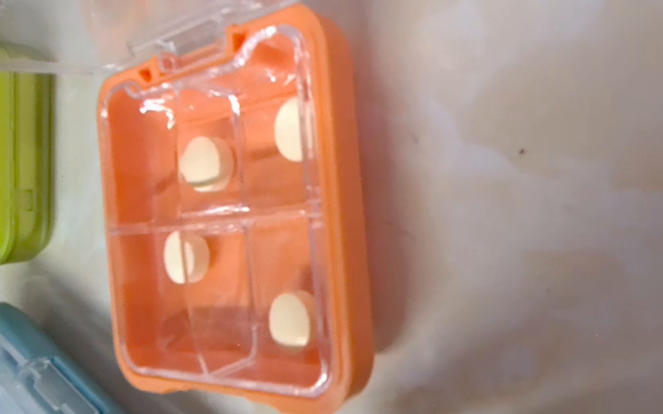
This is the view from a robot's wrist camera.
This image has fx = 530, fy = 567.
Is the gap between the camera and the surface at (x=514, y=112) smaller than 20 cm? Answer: yes
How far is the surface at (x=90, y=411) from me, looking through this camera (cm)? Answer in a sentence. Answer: The camera is separated from the surface at (x=90, y=411) by 14.7 cm.
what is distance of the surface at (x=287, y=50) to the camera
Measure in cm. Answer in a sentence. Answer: The z-distance from the camera to the surface at (x=287, y=50) is 10.3 cm.
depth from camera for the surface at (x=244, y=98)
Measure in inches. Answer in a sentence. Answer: The surface at (x=244, y=98) is at a depth of 4.6 in.
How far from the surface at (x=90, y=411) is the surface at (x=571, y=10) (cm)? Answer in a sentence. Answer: A string stretched from the surface at (x=571, y=10) to the surface at (x=90, y=411) would measure 14.4 cm.
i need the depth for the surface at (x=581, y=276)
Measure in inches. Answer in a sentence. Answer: From the viewpoint of this photo, the surface at (x=581, y=276) is 3.3 in away.
